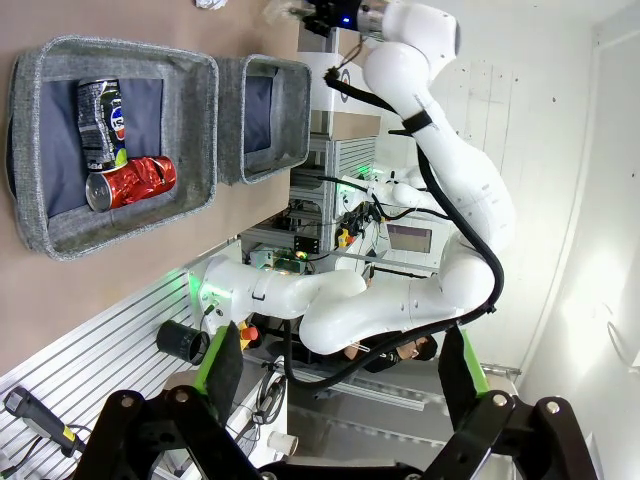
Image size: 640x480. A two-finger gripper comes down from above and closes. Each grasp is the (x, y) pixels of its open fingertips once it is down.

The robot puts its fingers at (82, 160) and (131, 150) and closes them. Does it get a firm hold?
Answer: Yes

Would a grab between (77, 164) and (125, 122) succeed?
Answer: Yes

